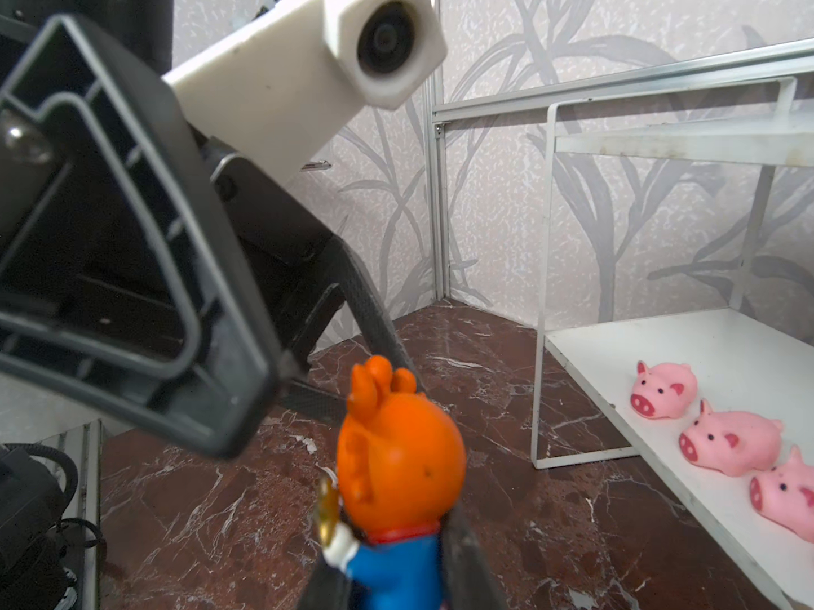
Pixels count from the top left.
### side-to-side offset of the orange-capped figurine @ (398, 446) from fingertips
right: 2 mm

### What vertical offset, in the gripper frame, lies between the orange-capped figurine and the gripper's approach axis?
up: 30 mm

